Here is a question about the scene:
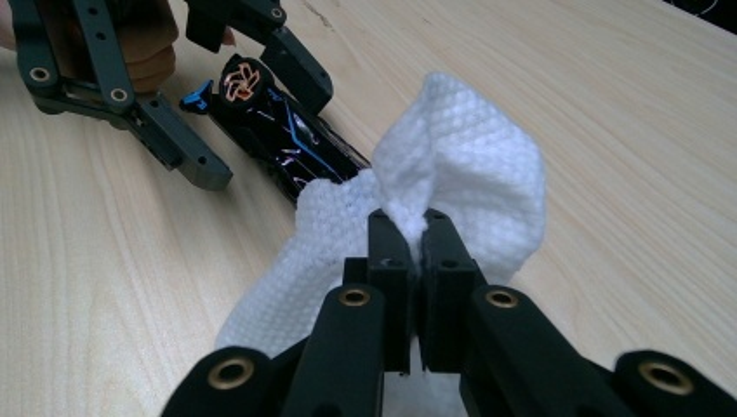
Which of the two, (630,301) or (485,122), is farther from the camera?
(630,301)

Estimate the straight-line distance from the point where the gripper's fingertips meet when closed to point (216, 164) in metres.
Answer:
0.081

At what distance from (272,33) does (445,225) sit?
0.137 meters

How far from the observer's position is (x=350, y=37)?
0.298 m

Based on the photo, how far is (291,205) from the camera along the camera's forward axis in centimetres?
19.5

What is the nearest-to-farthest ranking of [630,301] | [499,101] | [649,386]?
[649,386]
[630,301]
[499,101]

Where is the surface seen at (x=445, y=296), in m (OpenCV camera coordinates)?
(0.015, 0.017, 0.073)

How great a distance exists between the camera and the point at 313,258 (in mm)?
101

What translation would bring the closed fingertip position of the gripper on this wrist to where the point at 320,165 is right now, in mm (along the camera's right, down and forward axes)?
(-31, -26, 62)

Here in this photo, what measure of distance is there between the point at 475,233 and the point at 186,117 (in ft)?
0.647

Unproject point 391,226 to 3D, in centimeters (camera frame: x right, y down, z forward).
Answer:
(0.6, 0.5, 9.4)

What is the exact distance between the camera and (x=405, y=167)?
0.099 m

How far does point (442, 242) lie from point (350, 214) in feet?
0.109

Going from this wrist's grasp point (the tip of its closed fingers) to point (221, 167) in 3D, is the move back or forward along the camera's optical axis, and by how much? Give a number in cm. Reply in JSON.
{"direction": "forward", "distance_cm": 3.6}

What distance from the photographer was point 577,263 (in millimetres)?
185

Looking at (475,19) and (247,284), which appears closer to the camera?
(247,284)

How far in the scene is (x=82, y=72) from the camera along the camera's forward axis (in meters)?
0.143

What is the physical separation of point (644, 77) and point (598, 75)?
0.036 meters

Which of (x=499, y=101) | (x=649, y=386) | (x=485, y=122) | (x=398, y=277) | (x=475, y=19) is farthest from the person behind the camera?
(x=475, y=19)

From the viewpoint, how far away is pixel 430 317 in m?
0.075

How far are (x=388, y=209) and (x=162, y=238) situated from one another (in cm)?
13.0

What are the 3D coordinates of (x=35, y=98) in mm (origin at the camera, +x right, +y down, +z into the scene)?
(-115, -38, 130)

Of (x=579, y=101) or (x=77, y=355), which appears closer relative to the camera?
(x=77, y=355)

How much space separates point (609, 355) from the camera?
0.519 feet

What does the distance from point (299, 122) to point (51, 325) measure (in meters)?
0.131

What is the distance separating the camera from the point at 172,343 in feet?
0.492

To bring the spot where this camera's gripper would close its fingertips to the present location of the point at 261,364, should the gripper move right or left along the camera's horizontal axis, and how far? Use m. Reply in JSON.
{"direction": "left", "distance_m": 0.025}
